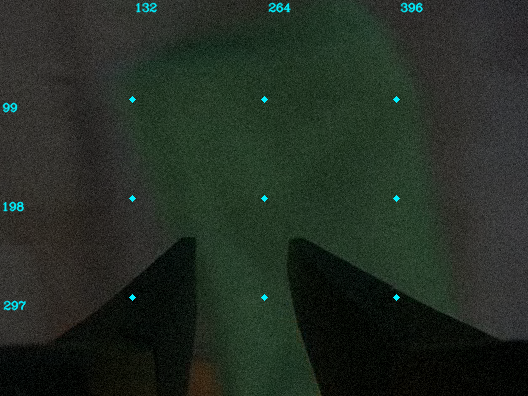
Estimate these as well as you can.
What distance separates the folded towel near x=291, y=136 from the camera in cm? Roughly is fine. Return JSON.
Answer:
{"answer_cm": 16}
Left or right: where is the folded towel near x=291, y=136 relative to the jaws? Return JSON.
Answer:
{"answer": "right"}
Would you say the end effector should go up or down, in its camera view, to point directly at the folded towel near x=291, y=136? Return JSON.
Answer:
{"answer": "up"}
